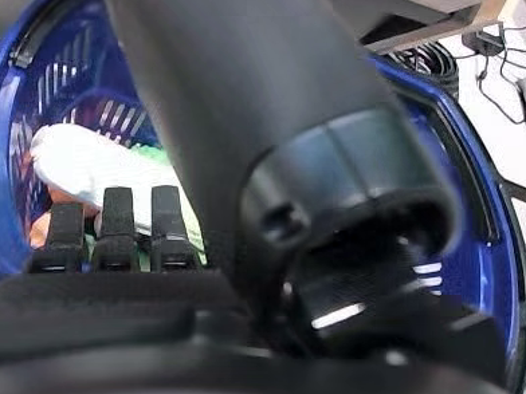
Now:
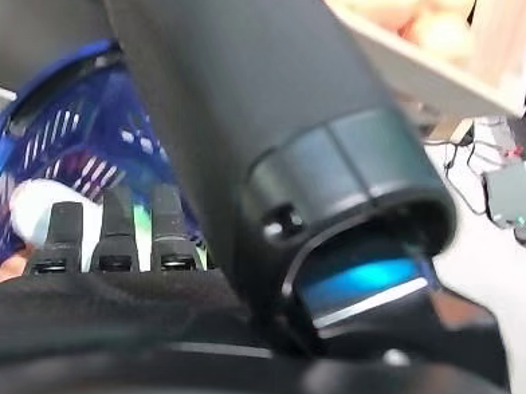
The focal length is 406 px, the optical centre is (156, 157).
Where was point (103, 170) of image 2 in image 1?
[123, 113]
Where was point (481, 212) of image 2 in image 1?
[519, 121]
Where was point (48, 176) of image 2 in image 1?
[66, 121]
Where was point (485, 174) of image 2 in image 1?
[520, 81]
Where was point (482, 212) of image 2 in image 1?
[521, 121]
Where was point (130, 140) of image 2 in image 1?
hidden
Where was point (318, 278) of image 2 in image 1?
on the gripper
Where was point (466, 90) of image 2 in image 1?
out of view
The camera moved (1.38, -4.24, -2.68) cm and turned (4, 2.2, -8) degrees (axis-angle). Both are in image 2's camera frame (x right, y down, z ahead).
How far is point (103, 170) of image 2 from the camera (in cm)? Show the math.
Same point in image 1: (123, 113)
Lens distortion: small
Without the rotation = (123, 113) rotated by (-4, -2.2, 8) degrees = (112, 136)
Shift in y = 136 − 170 = -34 px
Pixels from centre = 136 − 157 = -21 px
Depth = (focal length × move down − pixels from centre × move ahead) ÷ shift = (406 × (-4.24) − (-21) × (-2.68)) ÷ (-34) = (-1721.44 − 56.28) ÷ (-34) = -1777.72 ÷ (-34) = 52.3 cm
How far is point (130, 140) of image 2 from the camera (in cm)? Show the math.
Same point in image 1: hidden, so can't triangulate
Depth by eye ≈ 48.5 cm
